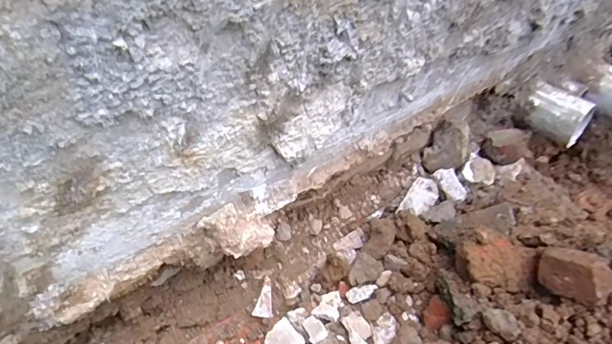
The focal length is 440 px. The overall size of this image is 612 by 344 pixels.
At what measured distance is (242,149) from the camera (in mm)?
491

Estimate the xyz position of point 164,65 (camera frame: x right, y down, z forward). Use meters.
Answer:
(-0.116, -0.087, 0.359)

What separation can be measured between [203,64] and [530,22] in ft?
2.42

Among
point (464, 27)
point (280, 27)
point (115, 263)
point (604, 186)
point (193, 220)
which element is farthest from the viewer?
point (604, 186)

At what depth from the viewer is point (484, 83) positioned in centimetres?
93.3

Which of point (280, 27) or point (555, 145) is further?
point (555, 145)

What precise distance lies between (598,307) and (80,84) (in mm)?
620

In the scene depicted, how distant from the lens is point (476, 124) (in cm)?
108.5

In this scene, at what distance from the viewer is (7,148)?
0.32 m

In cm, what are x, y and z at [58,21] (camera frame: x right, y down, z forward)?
(-16.4, -10.0, 29.1)

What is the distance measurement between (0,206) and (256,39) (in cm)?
25.0

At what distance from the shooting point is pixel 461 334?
58.8 centimetres

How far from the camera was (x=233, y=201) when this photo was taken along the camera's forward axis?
0.54 m

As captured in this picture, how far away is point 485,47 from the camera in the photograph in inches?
31.14

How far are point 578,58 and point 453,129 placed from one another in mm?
639

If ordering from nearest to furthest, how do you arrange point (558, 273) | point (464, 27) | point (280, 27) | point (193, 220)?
point (280, 27) → point (193, 220) → point (558, 273) → point (464, 27)

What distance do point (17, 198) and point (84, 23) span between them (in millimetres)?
150

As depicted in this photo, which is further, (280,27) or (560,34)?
(560,34)

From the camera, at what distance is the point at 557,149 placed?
1477 millimetres

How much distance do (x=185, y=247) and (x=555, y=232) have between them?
1.609 feet

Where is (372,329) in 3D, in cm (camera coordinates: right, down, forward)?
(9.6, 22.6, 63.7)

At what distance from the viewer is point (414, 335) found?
60.6cm

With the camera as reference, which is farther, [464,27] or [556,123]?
[556,123]
